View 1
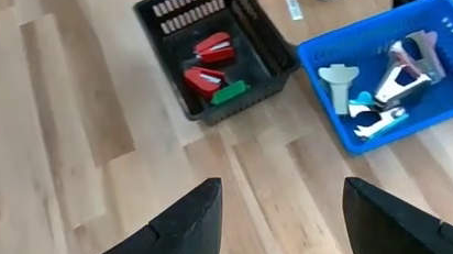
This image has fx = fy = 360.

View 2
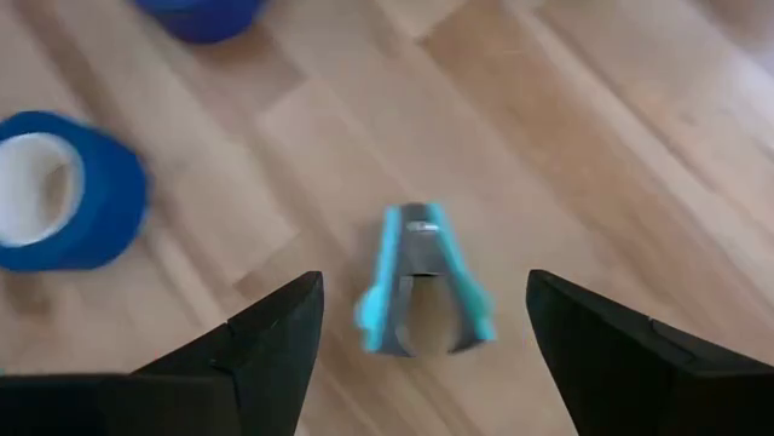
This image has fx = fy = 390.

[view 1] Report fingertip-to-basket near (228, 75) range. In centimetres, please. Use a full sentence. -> From the end effector fingertips to the basket near (228, 75) it is 29 cm.
